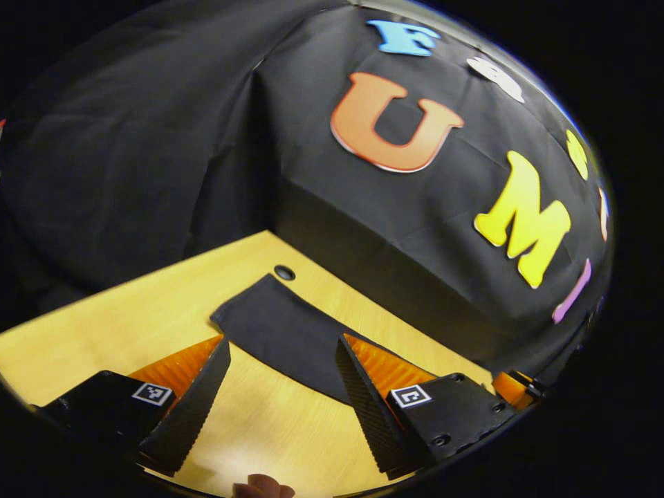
[INFO] the surface at column 137, row 355 to the surface at column 211, row 227 dist: 56.6 centimeters.
[INFO] distance camera to the surface at column 126, row 151: 30.4 centimeters.
[INFO] the surface at column 287, row 283 or the surface at column 137, row 355 farther away: The surface at column 287, row 283.
[INFO] dist the surface at column 439, row 246 to the surface at column 306, row 315: 36.5 centimeters.
[INFO] the surface at column 131, row 232 z distance from camera: 44.0 centimeters.
[INFO] more distant of the surface at column 306, row 315 / the surface at column 211, row 227: The surface at column 211, row 227.
